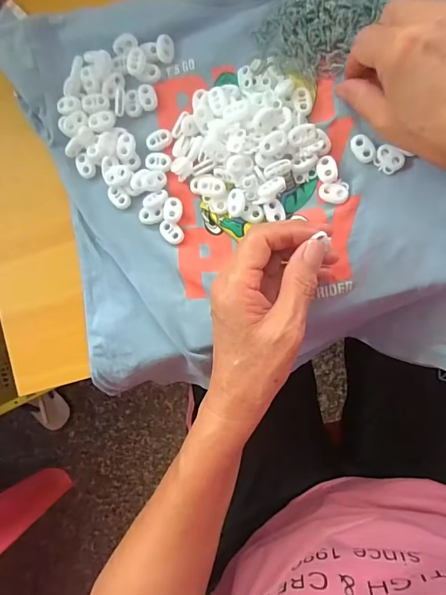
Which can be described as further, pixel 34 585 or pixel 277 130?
pixel 34 585

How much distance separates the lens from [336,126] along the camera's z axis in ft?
1.045

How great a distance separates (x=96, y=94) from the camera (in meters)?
0.340

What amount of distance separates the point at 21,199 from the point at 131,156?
137mm

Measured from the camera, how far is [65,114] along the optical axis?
1.119 feet

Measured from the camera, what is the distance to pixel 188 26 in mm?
332

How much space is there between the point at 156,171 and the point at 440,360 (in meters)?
0.289

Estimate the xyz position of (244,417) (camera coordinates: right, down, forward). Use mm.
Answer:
(14, 78, 262)

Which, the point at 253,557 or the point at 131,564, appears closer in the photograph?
the point at 131,564

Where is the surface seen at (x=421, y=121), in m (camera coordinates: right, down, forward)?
(0.117, -0.105, 0.236)

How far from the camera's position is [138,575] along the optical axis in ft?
0.935

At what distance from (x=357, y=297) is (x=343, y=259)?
3.2cm

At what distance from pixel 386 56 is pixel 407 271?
0.149 m

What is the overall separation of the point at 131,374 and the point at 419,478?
287mm

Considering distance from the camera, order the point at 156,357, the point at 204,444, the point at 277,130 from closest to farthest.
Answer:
the point at 204,444, the point at 277,130, the point at 156,357

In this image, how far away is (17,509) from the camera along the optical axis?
30.63 inches

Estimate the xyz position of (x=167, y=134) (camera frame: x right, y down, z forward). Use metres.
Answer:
(-0.046, -0.136, 0.334)

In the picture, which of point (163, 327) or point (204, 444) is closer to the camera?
point (204, 444)

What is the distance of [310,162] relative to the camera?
316mm

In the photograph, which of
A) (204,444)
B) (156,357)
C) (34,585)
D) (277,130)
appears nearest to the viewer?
(204,444)

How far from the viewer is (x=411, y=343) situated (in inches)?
13.65

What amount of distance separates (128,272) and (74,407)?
0.678 metres

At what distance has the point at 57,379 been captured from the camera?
15.55 inches
